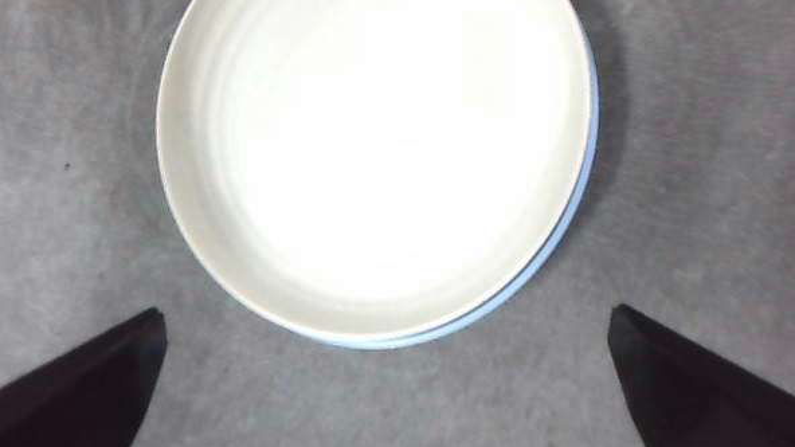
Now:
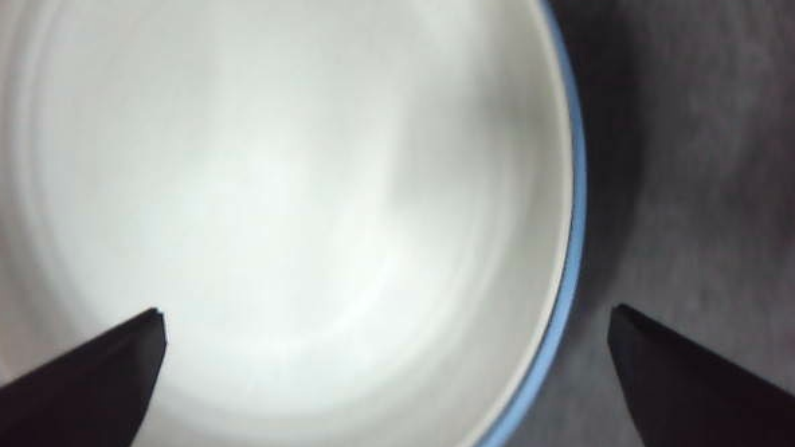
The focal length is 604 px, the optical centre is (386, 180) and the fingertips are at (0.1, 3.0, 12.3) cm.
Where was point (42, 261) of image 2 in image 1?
[218, 182]
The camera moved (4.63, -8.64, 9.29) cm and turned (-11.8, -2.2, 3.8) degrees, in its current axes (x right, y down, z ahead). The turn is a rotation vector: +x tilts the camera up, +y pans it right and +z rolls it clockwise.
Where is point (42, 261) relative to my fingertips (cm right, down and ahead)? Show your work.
In image 1: (218, 182)
Lens distortion: small
With the camera's turn undone = (218, 182) rotated by (11.8, 2.2, -3.8) degrees = (236, 67)
Parallax in x = 236 - 42 = 194 px
Pixels from centre = 236 - 386 = -150 px
Depth = (focal length · move right - pixels from centre · move ahead) / parallax = (604 · 4.63 - (-150) · 9.29) / 194 = (2796.52 - (-1393.5)) / 194 = 4190.02 / 194 = 21.6 cm
Right of the camera = (x - centre x) · depth / focal length = (42 - 386) · 21.6 / 604 = -12.3 cm
Down from the camera = (y - centre y) · depth / focal length = (261 - 180) · 21.6 / 604 = 2.9 cm
Offset = (right, down, depth) - fingertips = (-12.3, 2.9, 21.6) - (0.1, 3.0, 12.3) = (-12.4, -0.1, 9.3) cm
Would closing now pinch that exact spot? no
